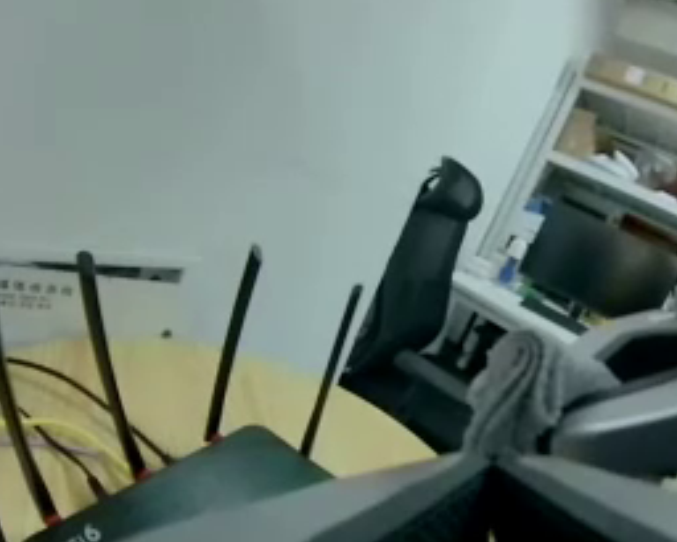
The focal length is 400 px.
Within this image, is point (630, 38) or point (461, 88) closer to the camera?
point (461, 88)

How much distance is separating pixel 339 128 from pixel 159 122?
0.287 meters

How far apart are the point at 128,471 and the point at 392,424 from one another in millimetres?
332

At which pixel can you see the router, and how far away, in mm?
(175, 501), 285 mm

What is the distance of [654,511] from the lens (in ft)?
0.181

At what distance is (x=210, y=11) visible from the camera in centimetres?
44.0

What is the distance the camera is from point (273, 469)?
348mm

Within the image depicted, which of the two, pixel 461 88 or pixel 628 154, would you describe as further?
pixel 628 154

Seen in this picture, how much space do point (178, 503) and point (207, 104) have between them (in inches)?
17.03

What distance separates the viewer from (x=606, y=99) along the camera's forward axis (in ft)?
4.784

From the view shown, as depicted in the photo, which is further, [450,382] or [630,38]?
[630,38]

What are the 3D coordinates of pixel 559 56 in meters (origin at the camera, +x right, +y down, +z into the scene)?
(0.919, -0.987, 1.464)

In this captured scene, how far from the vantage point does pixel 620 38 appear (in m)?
1.772

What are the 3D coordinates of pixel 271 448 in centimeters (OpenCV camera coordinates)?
(-6.9, 16.4, 37.4)

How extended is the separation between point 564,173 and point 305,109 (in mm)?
1671

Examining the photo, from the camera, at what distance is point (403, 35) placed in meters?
0.634

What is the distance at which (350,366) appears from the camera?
1.061 metres

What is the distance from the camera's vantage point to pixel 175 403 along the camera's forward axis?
453mm
